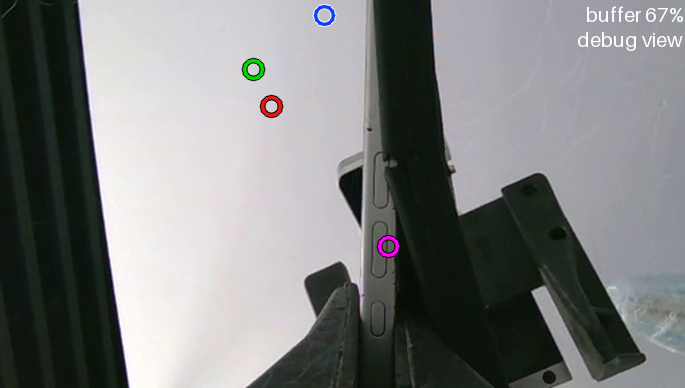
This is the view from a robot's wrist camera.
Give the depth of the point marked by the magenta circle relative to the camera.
11.7 cm or so.
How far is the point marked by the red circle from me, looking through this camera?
Its depth is about 76.8 cm.
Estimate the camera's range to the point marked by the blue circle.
About 71.6 cm.
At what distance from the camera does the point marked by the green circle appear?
About 76.7 cm from the camera.
